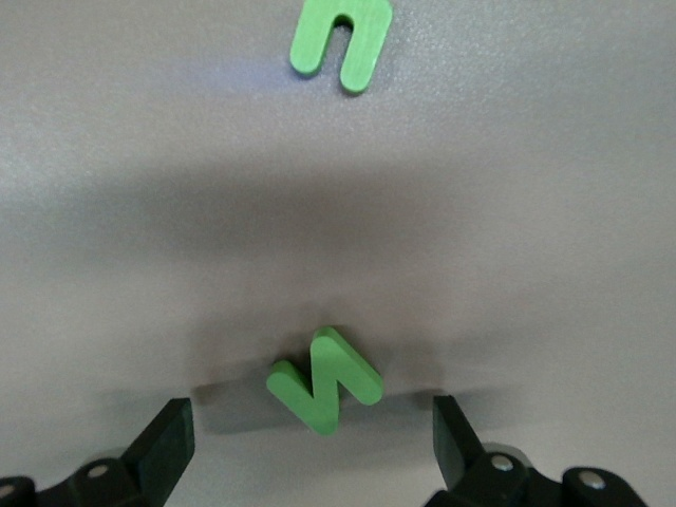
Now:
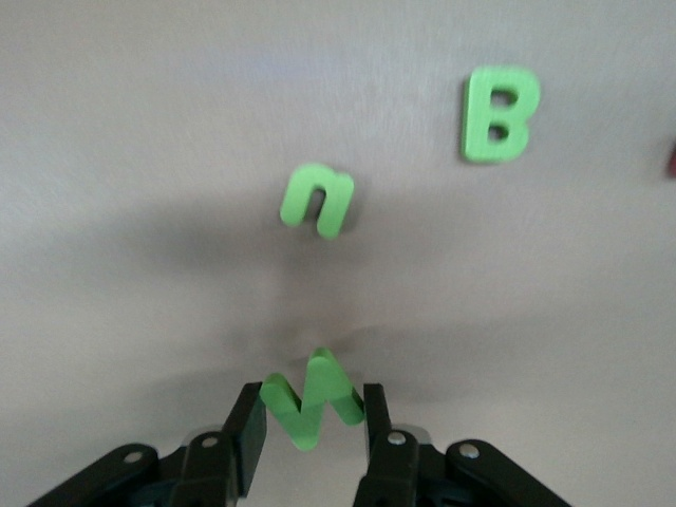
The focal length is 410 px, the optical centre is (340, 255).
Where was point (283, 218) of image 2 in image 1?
[294, 62]
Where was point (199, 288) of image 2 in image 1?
[182, 170]
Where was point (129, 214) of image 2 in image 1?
[84, 65]
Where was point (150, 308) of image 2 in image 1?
[120, 199]
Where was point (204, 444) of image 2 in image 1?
on the gripper
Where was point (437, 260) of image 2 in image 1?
[497, 129]
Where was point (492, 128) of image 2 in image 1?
out of view
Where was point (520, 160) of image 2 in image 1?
out of view
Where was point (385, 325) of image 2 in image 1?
[425, 220]
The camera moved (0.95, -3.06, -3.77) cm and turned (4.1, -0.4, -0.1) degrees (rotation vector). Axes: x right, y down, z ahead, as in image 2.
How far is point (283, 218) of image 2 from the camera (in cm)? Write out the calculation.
In image 1: (294, 62)
Lens distortion: small
Without the rotation = (294, 62) rotated by (-4.1, 0.4, 0.1) degrees = (299, 97)
Shift in y = 97 − 218 = -121 px
Pixels from centre = 97 − 255 = -158 px
Depth = (focal length × move down − pixels from centre × move ahead) ÷ shift = (410 × (-3.06) − (-158) × (-3.77)) ÷ (-121) = (-1254.6 − 595.66) ÷ (-121) = -1850.26 ÷ (-121) = 15.3 cm
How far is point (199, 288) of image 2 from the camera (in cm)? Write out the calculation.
In image 1: (182, 170)
Lens distortion: small
Without the rotation = (182, 170) rotated by (-4.1, 0.4, 0.1) degrees = (187, 200)
Shift in y = 200 − 288 = -88 px
Pixels from centre = 200 − 255 = -55 px
Depth = (focal length × move down − pixels from centre × move ahead) ÷ shift = (410 × (-3.06) − (-55) × (-3.77)) ÷ (-88) = (-1254.6 − 207.35) ÷ (-88) = -1461.95 ÷ (-88) = 16.6 cm
